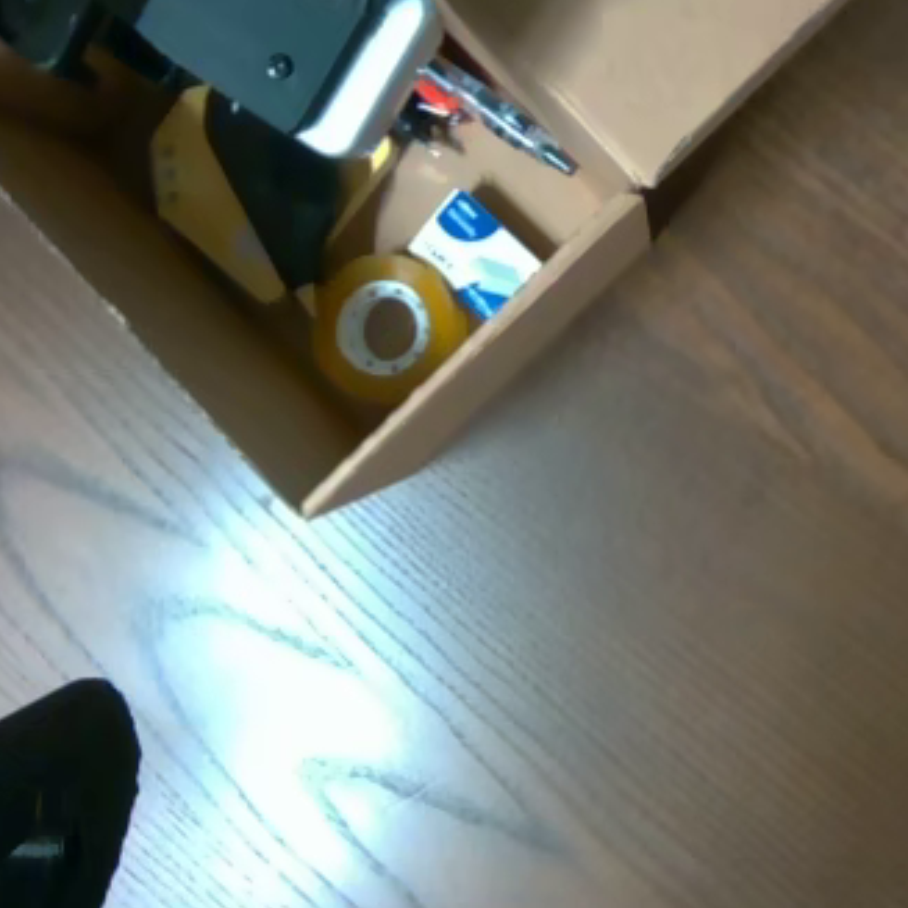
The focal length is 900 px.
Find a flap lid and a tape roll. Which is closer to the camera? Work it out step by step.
Flap lid: at (642, 20), depth: about 23.4 cm
Tape roll: at (381, 281), depth: about 33.1 cm
Compare the depths: 23.4 < 33.1
Closer to the camera: flap lid
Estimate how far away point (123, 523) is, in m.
0.38
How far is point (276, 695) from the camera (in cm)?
37.1
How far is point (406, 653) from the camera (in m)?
0.36
